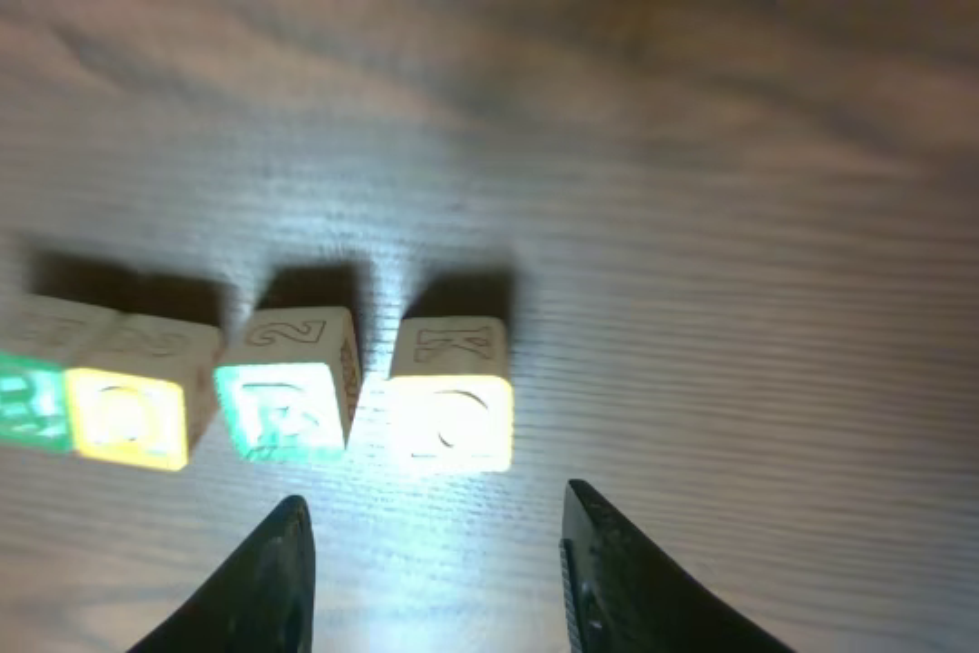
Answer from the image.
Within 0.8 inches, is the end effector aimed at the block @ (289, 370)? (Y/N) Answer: N
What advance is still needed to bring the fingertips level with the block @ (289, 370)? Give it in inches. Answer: The along-axis distance from the fingertips to the block @ (289, 370) works out to 2.1 inches.
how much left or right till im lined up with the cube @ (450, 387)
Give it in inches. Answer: To line the gripper up with the cube @ (450, 387), it needs to move 0.3 inches right.
